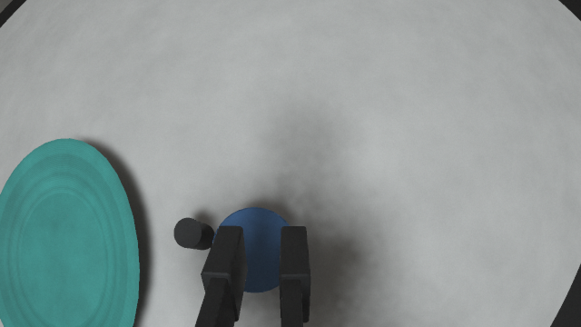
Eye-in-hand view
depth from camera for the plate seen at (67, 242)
193 mm.

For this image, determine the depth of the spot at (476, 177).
198 mm.

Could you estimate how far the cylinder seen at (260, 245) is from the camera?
155 mm.

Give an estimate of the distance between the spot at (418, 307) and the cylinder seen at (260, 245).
120 mm.

